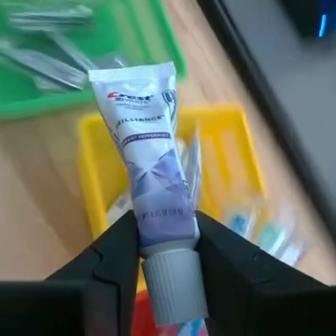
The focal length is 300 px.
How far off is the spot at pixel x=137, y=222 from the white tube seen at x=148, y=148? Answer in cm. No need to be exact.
I'd say 2 cm.

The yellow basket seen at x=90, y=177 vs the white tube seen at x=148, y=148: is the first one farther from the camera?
yes

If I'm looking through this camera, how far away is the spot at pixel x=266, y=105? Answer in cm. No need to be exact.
37 cm, roughly.

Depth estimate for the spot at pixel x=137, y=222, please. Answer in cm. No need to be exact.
Around 9 cm.

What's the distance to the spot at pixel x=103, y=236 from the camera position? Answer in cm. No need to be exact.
The spot at pixel x=103, y=236 sits about 8 cm away.

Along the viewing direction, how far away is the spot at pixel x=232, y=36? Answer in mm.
It's 358 mm away.

